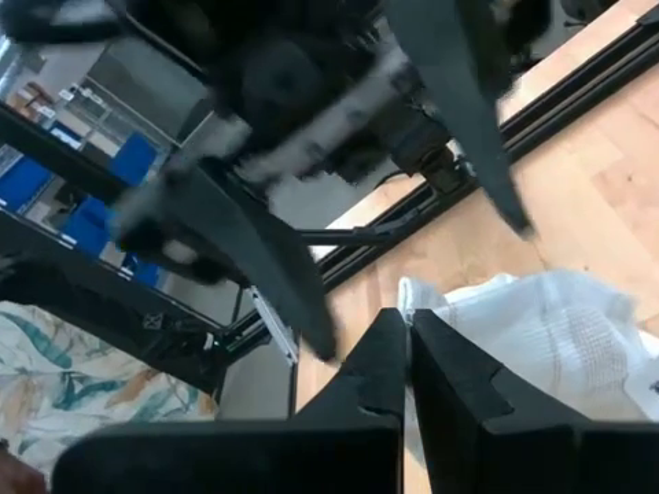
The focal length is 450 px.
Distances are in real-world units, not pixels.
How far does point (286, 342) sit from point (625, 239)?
0.54 metres

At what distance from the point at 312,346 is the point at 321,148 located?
0.251ft

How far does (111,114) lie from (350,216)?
4926 millimetres

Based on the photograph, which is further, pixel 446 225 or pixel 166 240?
pixel 446 225

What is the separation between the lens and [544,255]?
50.1 centimetres

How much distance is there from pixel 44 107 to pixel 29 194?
1.22 m

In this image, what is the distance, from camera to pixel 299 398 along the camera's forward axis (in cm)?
69.3

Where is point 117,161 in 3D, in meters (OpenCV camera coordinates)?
(-2.138, -0.869, 4.694)

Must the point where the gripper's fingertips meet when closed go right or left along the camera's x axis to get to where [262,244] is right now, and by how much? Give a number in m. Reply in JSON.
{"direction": "left", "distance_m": 0.041}

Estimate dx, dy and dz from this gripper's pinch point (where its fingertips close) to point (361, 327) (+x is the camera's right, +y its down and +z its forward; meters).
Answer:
(0.030, 0.104, 0.572)

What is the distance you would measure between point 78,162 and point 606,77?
732 mm

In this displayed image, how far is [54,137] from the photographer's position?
0.63m

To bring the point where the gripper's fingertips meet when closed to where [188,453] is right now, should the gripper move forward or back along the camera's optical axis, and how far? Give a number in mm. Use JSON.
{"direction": "back", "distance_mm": 72}

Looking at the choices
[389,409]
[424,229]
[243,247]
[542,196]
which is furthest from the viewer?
[424,229]

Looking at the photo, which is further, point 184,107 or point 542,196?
point 184,107

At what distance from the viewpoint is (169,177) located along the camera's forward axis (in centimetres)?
15.7

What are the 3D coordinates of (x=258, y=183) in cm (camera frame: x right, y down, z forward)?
(-2.6, -2.4, 17.1)

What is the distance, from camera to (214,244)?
0.15 m

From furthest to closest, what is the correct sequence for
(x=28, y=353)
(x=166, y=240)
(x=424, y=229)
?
(x=28, y=353) > (x=424, y=229) > (x=166, y=240)

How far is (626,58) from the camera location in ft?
1.83

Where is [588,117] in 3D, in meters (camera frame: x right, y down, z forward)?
(0.350, -0.176, 0.569)

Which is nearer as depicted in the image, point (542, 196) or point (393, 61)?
point (393, 61)

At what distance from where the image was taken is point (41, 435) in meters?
2.05

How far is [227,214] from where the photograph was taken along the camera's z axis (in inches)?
5.79

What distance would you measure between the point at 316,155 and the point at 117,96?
5654mm

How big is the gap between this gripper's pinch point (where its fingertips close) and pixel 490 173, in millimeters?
44

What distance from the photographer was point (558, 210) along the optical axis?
20.56 inches
